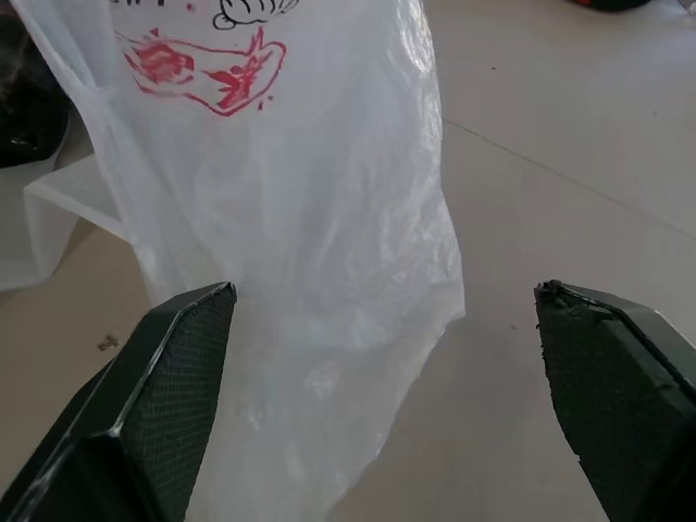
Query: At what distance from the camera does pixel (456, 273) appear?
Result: 15.6 centimetres
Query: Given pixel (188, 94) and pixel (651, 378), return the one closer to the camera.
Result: pixel (651, 378)
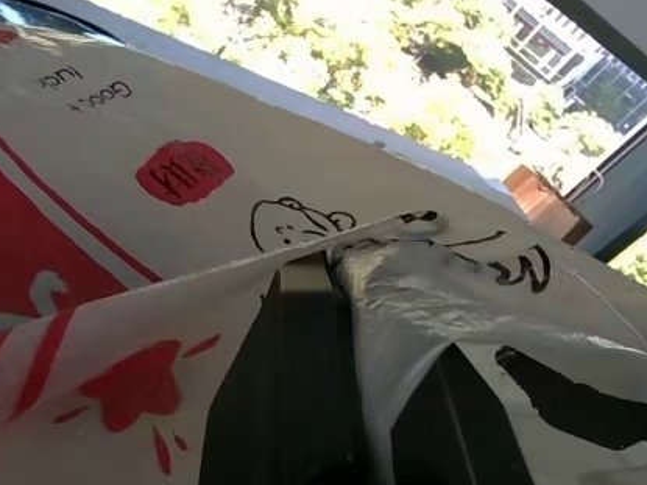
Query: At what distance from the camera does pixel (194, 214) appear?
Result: 13.1 centimetres
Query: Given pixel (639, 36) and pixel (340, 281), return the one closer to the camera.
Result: pixel (340, 281)
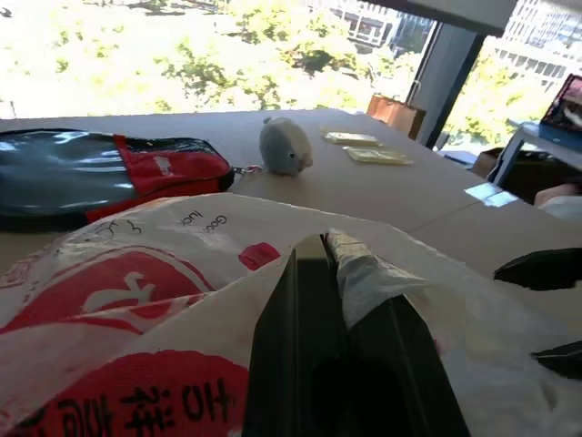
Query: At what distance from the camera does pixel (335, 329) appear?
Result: 6.2 centimetres
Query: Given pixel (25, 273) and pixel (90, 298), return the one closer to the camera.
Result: pixel (90, 298)
